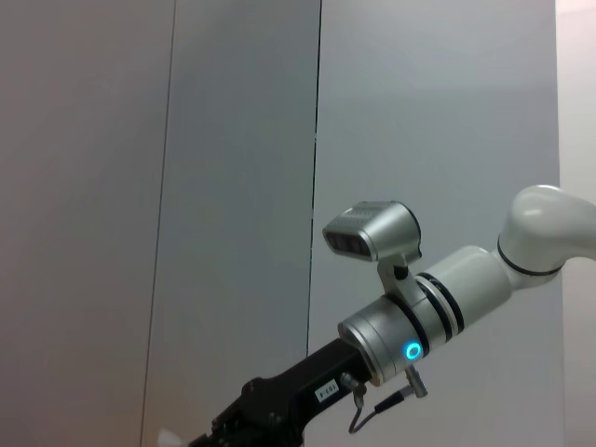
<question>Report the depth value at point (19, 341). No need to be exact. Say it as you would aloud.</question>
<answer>Four hundred eighty-eight millimetres.</answer>
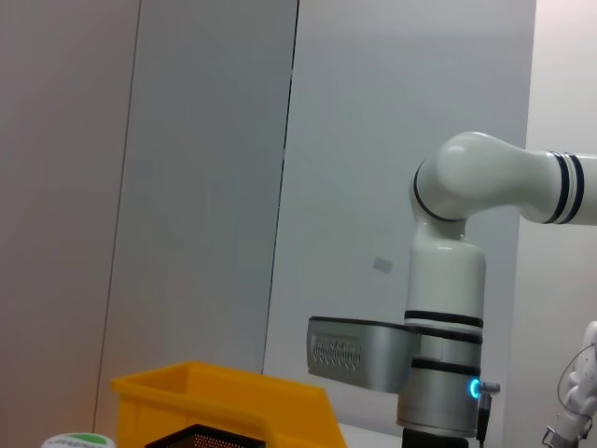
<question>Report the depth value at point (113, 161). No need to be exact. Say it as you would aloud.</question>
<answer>Six hundred thirty-two millimetres.</answer>
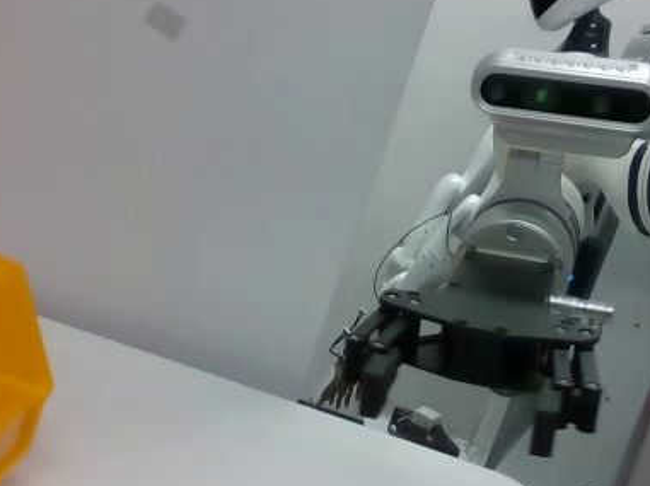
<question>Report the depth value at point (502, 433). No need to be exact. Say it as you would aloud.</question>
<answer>Two thousand forty-five millimetres.</answer>
